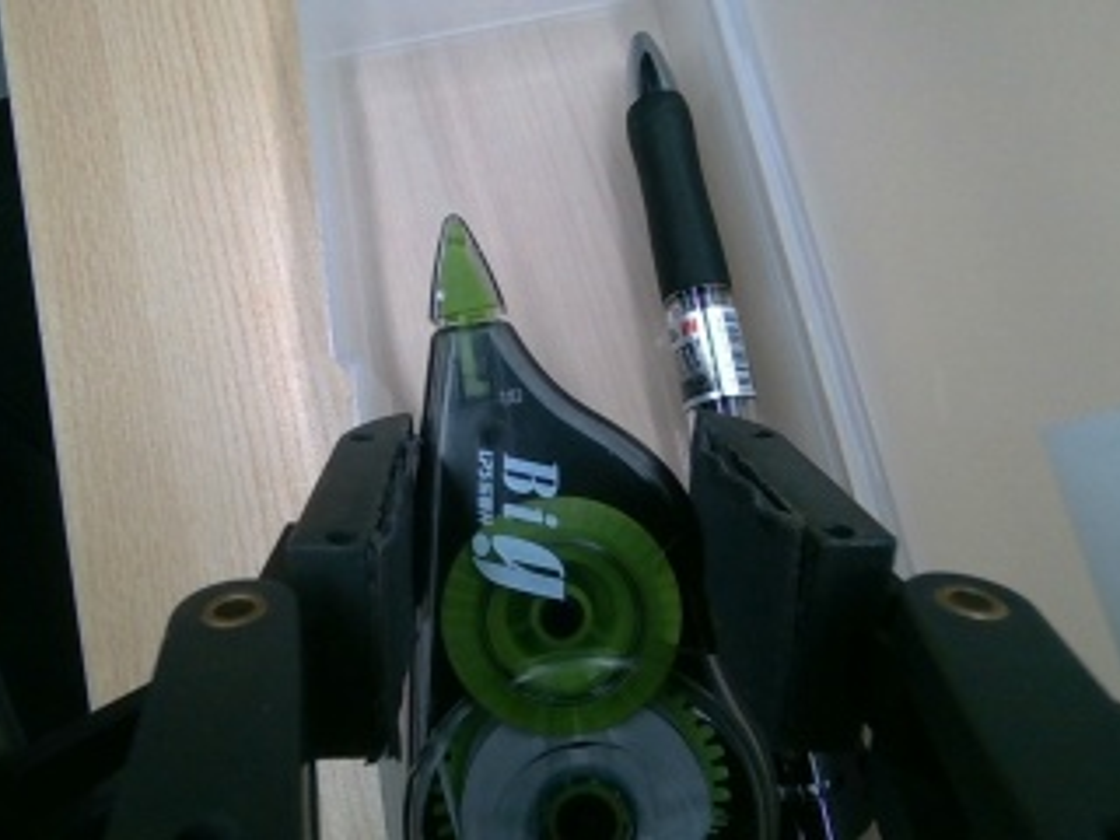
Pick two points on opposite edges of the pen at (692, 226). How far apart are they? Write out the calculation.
Real size ≈ 1.1 cm
Edge pixels: (653, 235), (715, 221)
Apparent size = √((715 − 653)² + (235 − 221)²) = 64 px
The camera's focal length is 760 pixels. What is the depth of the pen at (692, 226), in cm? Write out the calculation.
Depth = focal length × real size ÷ apparent size = 760 × 1.1 ÷ 64 = 13.1 cm
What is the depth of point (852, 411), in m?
0.13
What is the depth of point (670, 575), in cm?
8.7
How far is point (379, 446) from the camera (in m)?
0.09
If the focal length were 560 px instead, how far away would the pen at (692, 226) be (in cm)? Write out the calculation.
Depth = focal length × real size ÷ apparent size = 560 × 1.1 ÷ 64 = 9.6 cm
